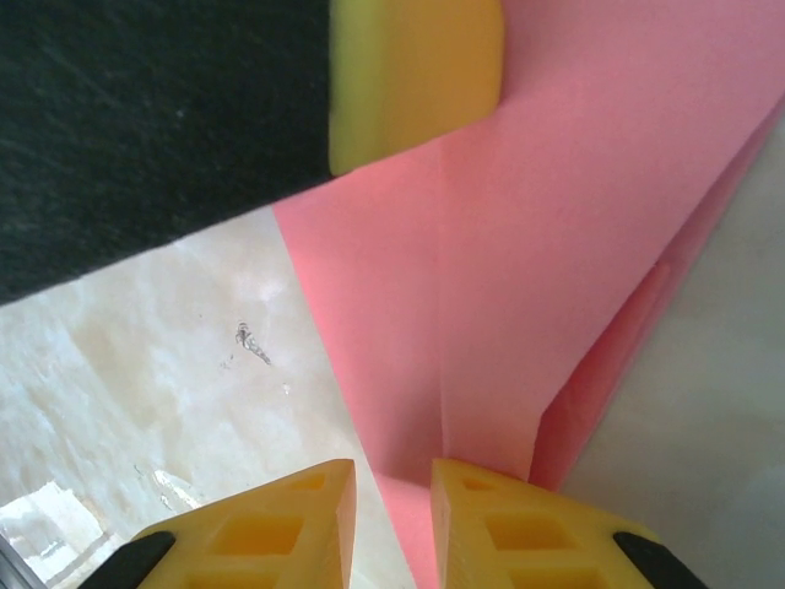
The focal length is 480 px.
Query: What's the horizontal offset of the pink paper located at (470, 266) from the tool tip in this view?
Result: 0.013 m right
Query: Along the tool's up/down axis, how far is the pink paper located at (470, 266) from the gripper's pointing line?
(A) 0.041 m up
(B) 0.041 m down
Result: (A) 0.041 m up
Query: What's the approach distance from the fingertips to the pink paper located at (470, 266)?
Result: 0.008 m
